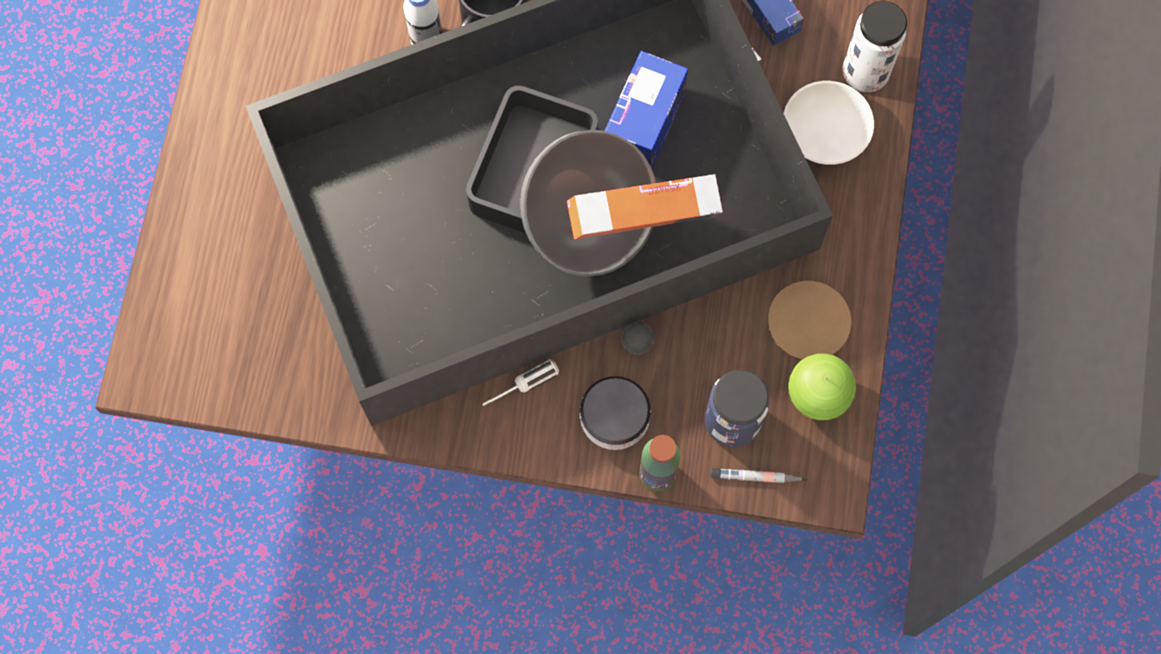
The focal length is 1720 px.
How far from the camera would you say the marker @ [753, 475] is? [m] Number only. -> 2.06
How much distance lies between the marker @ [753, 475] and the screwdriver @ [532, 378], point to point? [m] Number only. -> 0.29
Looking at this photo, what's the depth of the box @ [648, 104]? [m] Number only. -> 2.13
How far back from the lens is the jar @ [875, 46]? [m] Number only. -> 2.10
